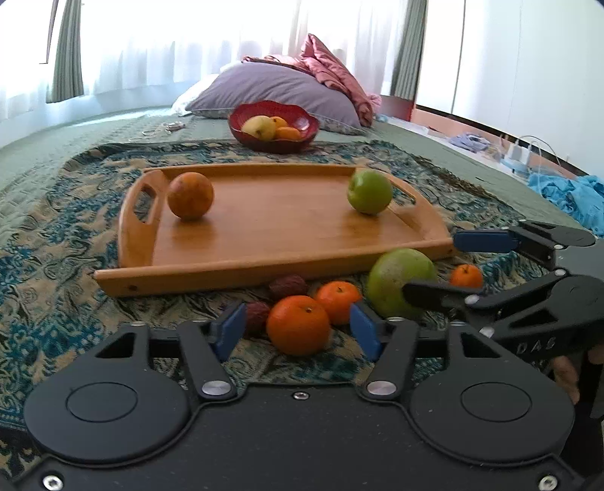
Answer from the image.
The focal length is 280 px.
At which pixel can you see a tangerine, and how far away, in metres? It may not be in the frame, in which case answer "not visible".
(298,325), 0.17 meters
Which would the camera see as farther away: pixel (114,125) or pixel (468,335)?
pixel (114,125)
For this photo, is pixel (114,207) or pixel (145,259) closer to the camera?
pixel (145,259)
